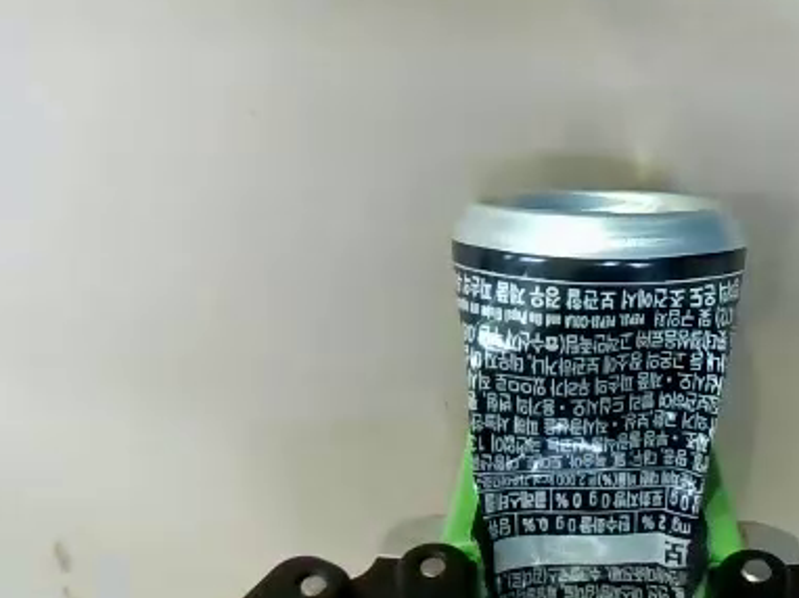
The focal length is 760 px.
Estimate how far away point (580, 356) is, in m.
0.115
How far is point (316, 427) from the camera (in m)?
0.169
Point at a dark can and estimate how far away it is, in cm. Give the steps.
Location: (599, 297)
Edge pixels: (473, 463), (710, 463)
Apparent size = 710 - 473 = 237 px
True size ≈ 3.8 cm
Distance from the camera = focal length · true size / apparent size = 760 · 3.8 / 237 = 12.2 cm
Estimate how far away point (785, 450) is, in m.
0.168
